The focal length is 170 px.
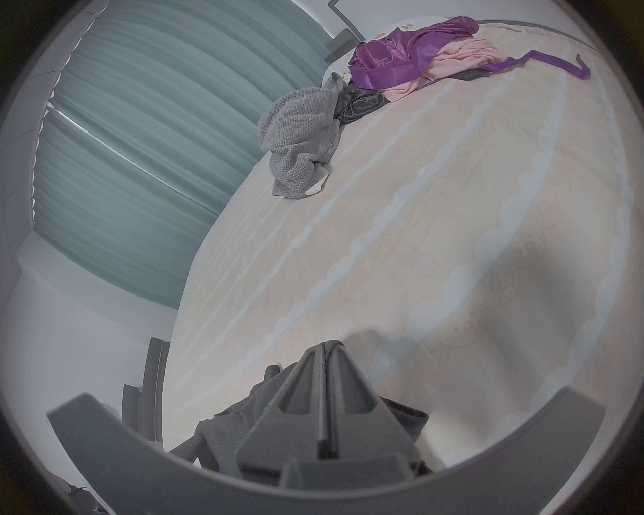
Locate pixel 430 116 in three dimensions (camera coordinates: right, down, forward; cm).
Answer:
(12.4, -16.2, 14.4)

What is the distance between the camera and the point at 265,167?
626 millimetres

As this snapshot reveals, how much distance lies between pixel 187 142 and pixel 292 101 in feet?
4.19

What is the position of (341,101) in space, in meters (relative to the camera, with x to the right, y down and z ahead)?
(0.037, -0.297, 0.260)

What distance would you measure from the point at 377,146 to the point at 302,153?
9.8 centimetres

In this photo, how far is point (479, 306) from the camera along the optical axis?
0.07 m

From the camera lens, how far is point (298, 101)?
23.7 cm

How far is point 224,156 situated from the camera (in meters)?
1.09

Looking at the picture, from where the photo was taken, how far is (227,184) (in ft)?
4.06

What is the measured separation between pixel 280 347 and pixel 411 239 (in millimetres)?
145

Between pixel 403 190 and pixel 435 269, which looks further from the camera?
pixel 403 190

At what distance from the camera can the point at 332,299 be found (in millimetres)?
136

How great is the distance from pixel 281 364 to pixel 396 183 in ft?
0.63

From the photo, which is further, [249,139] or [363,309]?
[249,139]

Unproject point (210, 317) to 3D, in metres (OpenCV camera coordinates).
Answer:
(-0.242, 0.128, 0.328)

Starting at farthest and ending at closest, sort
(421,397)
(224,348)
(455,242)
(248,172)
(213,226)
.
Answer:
(248,172)
(213,226)
(224,348)
(455,242)
(421,397)

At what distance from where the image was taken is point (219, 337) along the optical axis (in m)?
0.26

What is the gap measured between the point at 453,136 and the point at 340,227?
0.14 metres

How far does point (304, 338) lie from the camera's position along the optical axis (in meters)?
0.14

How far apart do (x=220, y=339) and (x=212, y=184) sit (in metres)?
1.38

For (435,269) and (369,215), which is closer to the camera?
(435,269)

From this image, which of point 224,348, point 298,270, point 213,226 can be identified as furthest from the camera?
point 213,226

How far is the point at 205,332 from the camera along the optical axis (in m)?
0.32
